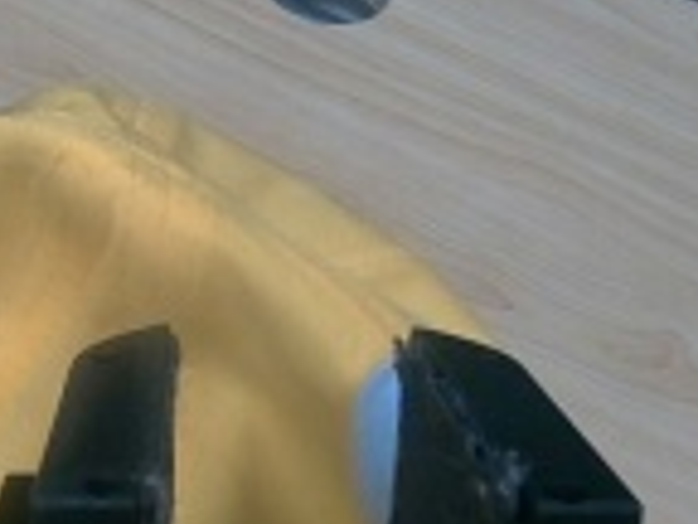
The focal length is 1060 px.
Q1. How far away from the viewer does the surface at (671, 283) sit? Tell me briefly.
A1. The distance between the lens and the surface at (671, 283) is 356 mm.

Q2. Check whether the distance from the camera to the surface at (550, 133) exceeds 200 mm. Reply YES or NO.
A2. YES

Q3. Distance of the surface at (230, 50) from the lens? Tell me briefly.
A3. The surface at (230, 50) lies at roughly 390 mm from the camera.

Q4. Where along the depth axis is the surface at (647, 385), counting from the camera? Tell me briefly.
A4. The estimated depth of the surface at (647, 385) from the camera is 327 mm.

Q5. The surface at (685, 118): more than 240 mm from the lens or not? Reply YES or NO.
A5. YES

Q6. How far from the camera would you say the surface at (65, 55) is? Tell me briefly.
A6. From the viewpoint of this photo, the surface at (65, 55) is 371 mm away.

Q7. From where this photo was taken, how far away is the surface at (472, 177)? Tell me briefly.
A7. The distance from the camera to the surface at (472, 177) is 370 mm.

